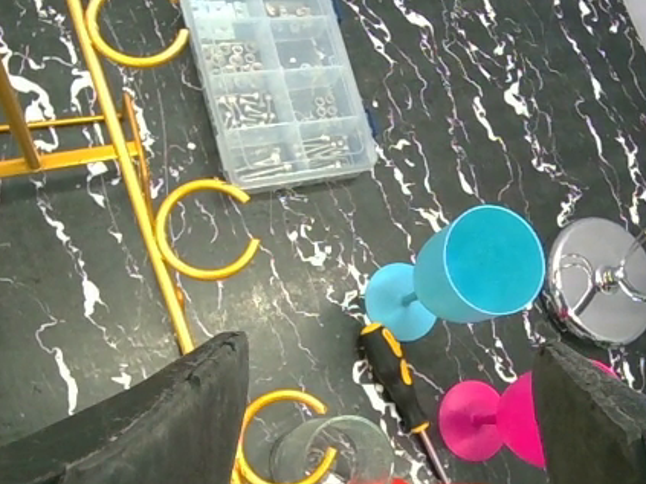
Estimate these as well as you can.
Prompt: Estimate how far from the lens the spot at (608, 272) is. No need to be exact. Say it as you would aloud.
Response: Sixty-nine centimetres

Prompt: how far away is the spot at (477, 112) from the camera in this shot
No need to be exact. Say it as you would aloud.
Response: Seventy-one centimetres

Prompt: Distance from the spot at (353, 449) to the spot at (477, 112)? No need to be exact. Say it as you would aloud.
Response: Forty centimetres

